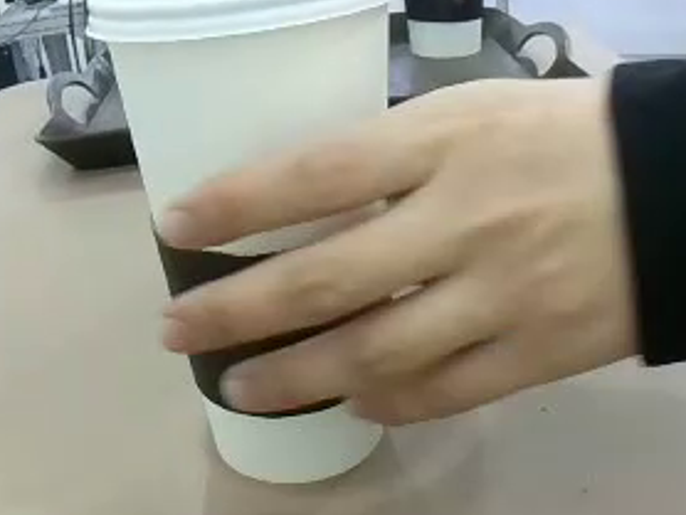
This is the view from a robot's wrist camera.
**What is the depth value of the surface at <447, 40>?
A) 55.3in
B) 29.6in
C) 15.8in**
B

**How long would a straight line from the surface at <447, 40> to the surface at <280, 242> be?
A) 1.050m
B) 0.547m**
B

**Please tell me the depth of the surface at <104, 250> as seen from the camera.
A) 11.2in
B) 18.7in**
B

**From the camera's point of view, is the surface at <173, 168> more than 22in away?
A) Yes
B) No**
B

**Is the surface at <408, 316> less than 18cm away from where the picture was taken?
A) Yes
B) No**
B

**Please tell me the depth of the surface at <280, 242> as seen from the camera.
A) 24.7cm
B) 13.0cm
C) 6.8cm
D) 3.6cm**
A

